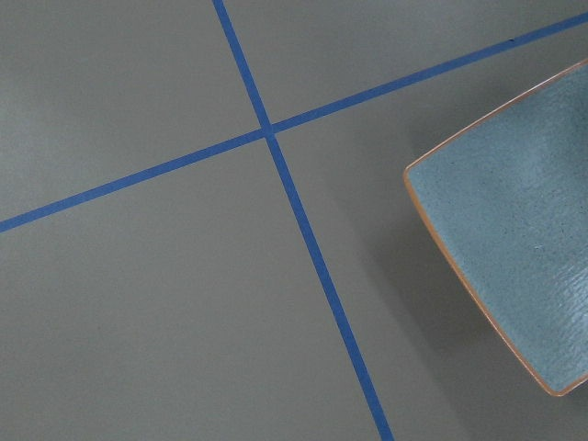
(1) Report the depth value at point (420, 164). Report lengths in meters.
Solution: 0.345 meters.
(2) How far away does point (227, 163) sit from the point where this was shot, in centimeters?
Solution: 41.2 centimeters.
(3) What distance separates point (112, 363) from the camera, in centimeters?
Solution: 37.9 centimeters.
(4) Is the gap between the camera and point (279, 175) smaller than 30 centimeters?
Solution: Nope.
